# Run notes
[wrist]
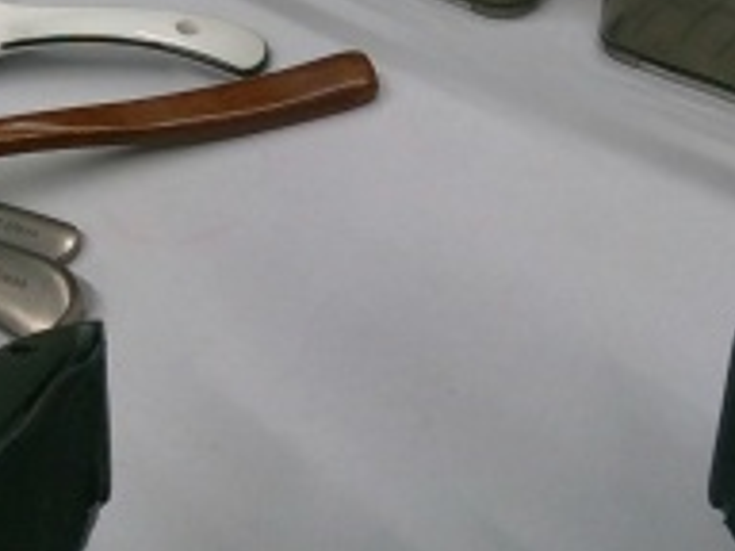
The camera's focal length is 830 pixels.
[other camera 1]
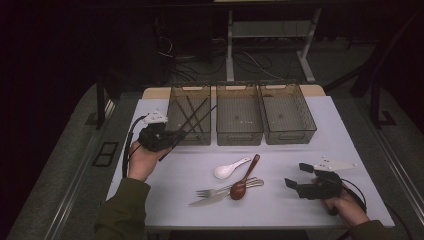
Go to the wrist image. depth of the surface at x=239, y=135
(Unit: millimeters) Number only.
199

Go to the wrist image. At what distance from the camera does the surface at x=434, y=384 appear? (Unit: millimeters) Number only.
150

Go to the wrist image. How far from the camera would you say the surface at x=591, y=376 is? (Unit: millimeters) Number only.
148

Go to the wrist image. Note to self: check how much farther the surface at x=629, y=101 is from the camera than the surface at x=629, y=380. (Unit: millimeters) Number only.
49

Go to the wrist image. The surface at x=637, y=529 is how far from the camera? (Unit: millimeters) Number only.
129

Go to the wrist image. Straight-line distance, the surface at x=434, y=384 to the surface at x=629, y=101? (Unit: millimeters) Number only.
90

